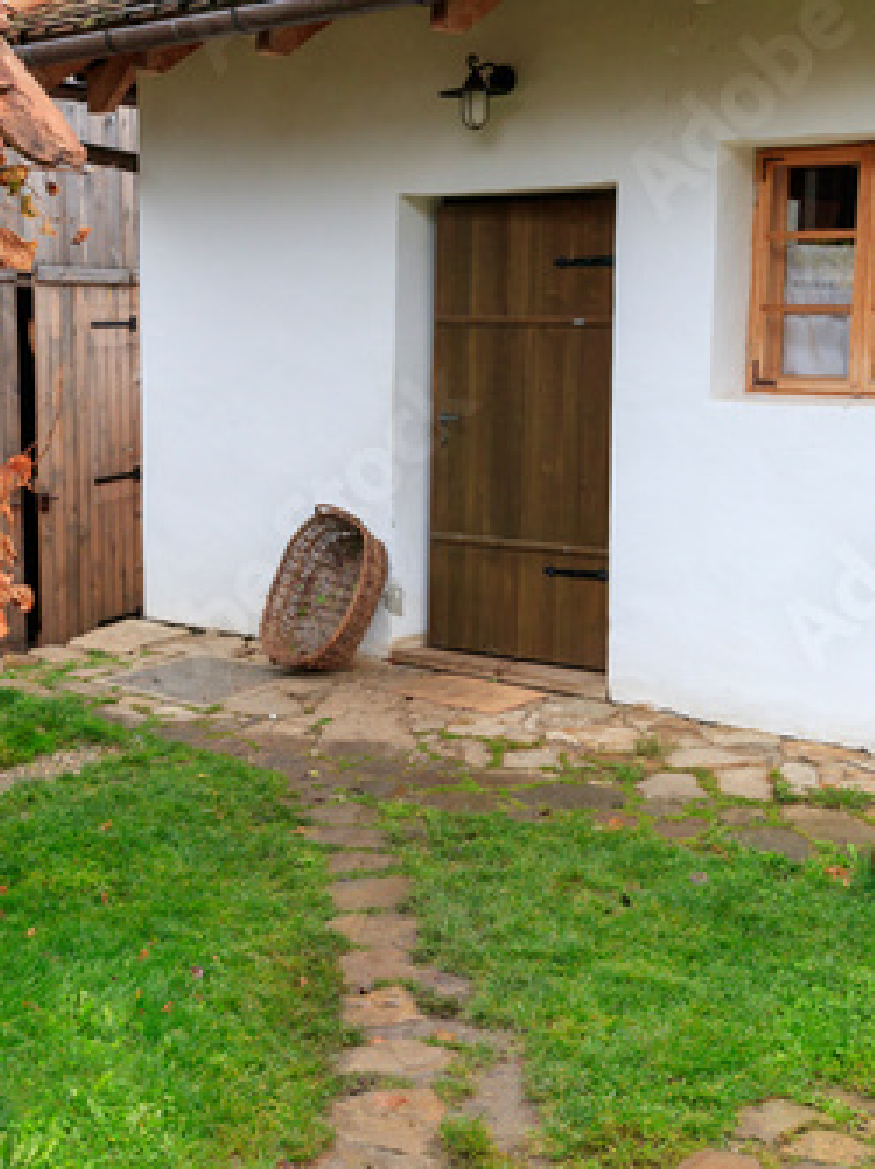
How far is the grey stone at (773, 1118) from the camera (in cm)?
365.8
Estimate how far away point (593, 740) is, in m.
6.762
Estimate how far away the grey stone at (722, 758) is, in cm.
649.6
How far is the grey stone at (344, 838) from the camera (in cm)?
566.0
